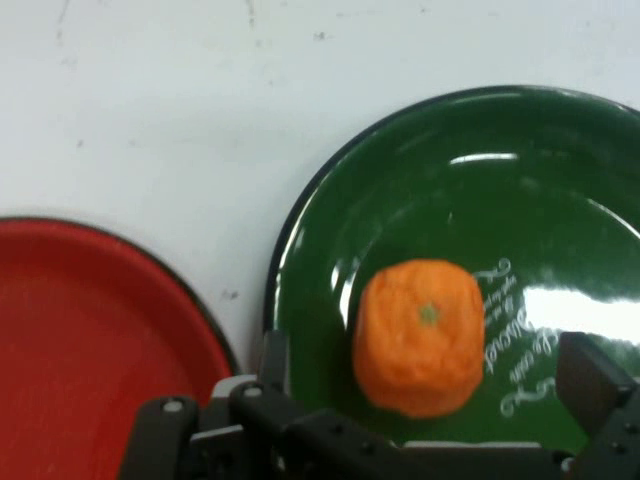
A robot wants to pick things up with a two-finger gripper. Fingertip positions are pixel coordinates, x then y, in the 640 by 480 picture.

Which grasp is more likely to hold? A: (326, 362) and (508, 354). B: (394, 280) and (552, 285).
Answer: A

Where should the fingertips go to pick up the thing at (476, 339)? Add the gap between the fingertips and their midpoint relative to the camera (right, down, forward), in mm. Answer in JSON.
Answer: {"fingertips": [[329, 342], [503, 349]], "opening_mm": 74, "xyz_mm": [40, 46, 259]}

